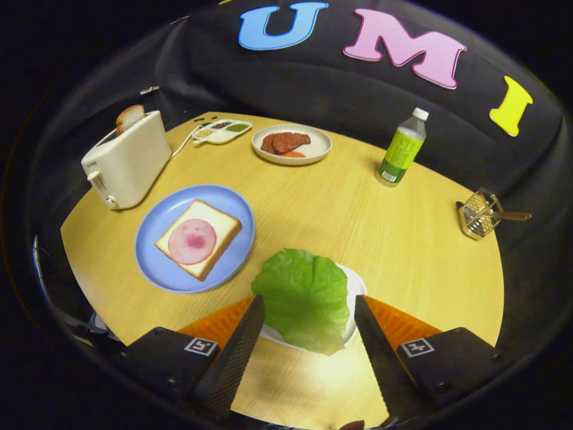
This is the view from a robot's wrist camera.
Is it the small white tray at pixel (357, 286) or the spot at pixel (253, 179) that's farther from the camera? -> spot at pixel (253, 179)
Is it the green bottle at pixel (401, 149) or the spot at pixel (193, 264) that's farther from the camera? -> green bottle at pixel (401, 149)
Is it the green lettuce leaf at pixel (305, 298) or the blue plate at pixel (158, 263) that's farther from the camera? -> blue plate
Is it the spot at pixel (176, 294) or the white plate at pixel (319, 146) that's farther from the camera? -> white plate at pixel (319, 146)
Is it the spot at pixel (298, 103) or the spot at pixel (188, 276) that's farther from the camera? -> spot at pixel (298, 103)
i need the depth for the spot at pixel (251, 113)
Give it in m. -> 0.695
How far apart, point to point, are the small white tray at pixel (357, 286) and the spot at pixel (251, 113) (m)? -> 0.786
